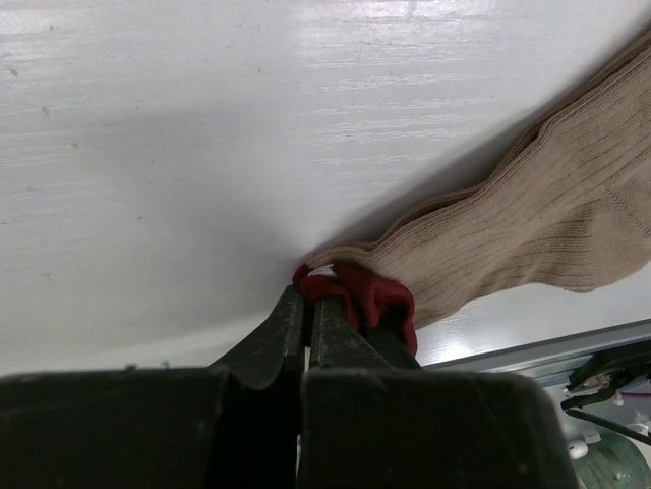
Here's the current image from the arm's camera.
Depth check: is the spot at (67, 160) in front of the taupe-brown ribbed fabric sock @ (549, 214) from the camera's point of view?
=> Yes.
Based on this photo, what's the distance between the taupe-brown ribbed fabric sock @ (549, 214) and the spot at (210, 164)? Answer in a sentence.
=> Measured point to point, the taupe-brown ribbed fabric sock @ (549, 214) and the spot at (210, 164) are 5 inches apart.
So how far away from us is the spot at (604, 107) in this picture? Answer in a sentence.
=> Along the camera's viewing axis, the spot at (604, 107) is 4 inches out.
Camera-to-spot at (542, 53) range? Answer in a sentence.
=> The camera is separated from the spot at (542, 53) by 4 inches.
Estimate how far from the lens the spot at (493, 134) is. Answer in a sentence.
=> The depth at the spot at (493, 134) is 5 inches.
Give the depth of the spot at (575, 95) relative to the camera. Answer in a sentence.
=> The depth of the spot at (575, 95) is 4 inches.
